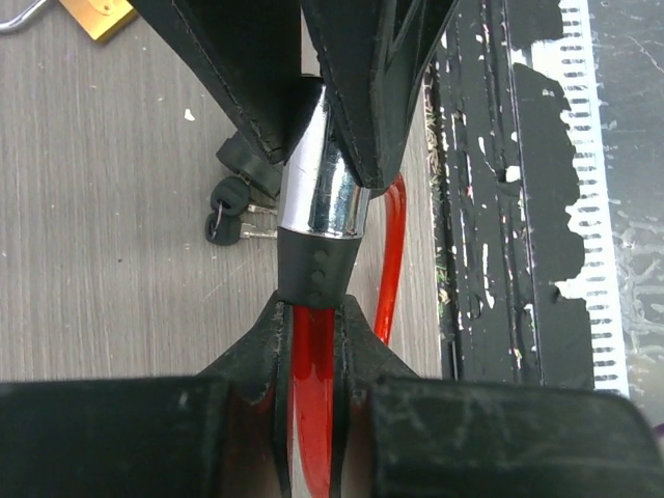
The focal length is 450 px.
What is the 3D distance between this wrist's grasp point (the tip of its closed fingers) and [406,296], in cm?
21.6

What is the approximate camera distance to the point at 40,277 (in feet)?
1.134

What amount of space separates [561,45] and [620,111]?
7.1cm

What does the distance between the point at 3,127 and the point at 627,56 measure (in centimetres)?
50.8

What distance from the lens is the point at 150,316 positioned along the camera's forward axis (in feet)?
1.136

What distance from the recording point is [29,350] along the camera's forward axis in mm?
342

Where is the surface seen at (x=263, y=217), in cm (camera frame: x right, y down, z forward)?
(-5.5, -2.5, 35.3)

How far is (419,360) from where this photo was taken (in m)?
0.351

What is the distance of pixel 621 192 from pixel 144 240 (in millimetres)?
379

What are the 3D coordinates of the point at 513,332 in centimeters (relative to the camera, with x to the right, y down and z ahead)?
(14.1, 6.5, 35.4)

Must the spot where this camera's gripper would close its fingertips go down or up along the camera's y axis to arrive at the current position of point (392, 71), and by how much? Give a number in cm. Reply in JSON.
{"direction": "up", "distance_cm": 5.5}

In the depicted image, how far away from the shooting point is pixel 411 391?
0.034m

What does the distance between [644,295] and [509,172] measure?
0.463 feet

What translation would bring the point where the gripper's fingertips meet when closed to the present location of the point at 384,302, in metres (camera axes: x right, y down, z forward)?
(0.047, 0.022, 0.192)

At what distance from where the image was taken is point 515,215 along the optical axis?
358mm

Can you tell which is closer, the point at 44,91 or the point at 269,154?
the point at 269,154

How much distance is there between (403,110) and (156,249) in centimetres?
29.1

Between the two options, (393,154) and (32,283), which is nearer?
(393,154)

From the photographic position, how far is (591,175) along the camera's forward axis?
360 mm

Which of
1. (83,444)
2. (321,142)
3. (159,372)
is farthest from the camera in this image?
(159,372)

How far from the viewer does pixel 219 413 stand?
0.108ft

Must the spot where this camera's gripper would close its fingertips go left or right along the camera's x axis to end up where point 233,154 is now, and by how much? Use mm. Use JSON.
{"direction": "left", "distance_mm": 65}

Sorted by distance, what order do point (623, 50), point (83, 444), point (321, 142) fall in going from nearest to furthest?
point (83, 444) → point (321, 142) → point (623, 50)

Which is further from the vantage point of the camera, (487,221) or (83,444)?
(487,221)

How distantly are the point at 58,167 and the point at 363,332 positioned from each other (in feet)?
1.133

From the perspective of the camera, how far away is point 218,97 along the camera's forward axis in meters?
0.101

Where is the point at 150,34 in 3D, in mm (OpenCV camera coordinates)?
(-148, -175, 361)
